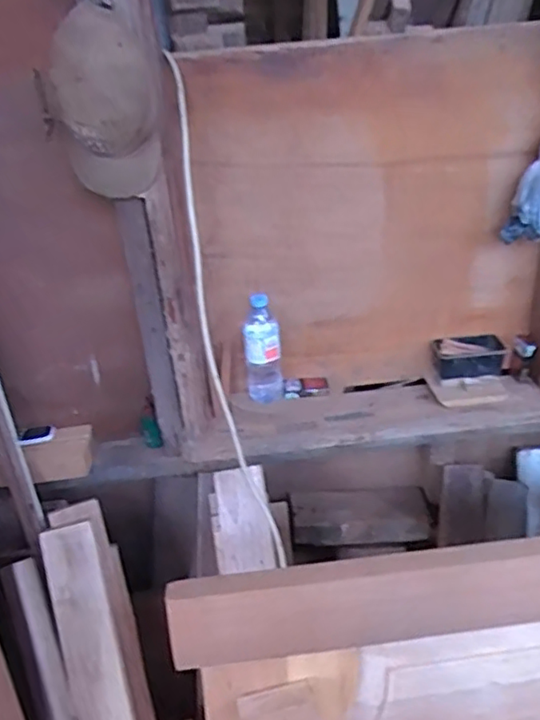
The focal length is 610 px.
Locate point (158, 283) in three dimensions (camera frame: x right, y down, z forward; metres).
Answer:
(-0.195, -0.134, 1.072)

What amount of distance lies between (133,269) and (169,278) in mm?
74

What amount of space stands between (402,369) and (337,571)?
67.4cm

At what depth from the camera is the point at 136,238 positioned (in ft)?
3.365

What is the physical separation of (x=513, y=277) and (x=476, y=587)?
2.265 feet

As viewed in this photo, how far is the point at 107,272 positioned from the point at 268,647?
2.334 feet

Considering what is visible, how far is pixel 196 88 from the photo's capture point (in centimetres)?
95.4

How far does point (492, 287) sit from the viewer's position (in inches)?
48.33

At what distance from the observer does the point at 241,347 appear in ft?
4.140

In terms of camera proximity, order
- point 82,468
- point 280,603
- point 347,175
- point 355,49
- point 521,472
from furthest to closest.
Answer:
point 521,472, point 82,468, point 347,175, point 355,49, point 280,603

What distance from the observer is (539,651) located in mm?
771

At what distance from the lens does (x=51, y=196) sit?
105.6 centimetres

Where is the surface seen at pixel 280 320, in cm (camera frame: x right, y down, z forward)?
(2.2, -8.1, 123.9)

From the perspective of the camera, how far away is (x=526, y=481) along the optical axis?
1.324 metres

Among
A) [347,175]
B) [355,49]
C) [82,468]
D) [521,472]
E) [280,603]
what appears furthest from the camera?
[521,472]

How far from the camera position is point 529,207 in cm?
104.7

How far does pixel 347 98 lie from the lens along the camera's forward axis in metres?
1.005

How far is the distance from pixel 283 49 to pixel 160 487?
2.870 ft

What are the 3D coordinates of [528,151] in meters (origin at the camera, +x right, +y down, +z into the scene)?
(0.467, -0.378, 1.082)

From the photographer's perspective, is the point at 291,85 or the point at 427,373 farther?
the point at 427,373

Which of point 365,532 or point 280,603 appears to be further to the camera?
point 365,532

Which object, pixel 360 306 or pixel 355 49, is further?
pixel 360 306

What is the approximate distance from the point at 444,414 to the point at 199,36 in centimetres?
84.7
